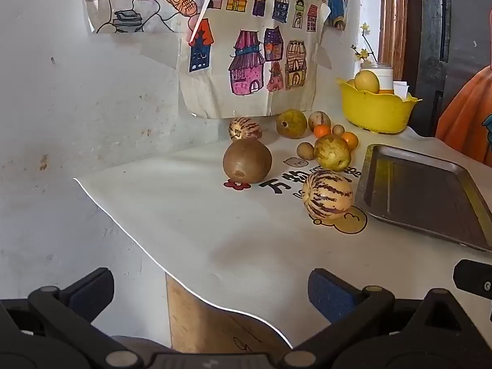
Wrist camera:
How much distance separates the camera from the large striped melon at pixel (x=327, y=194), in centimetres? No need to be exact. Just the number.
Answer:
27
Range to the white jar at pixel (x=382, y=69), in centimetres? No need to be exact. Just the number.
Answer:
57
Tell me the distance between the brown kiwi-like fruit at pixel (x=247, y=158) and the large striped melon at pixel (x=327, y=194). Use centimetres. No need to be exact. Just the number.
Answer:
11
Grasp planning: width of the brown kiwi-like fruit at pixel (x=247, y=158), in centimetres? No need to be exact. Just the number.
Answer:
6
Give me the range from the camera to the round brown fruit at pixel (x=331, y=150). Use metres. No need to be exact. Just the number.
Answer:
0.39
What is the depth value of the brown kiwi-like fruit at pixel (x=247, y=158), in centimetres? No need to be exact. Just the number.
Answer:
35
